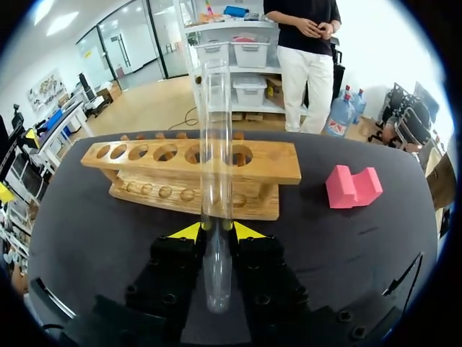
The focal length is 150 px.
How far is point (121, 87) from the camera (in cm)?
292.9
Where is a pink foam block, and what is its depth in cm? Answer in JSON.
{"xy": [350, 191], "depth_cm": 12.7}
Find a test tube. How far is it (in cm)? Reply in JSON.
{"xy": [215, 105], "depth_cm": 9.6}
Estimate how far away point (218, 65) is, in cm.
9.5
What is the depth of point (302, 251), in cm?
13.0
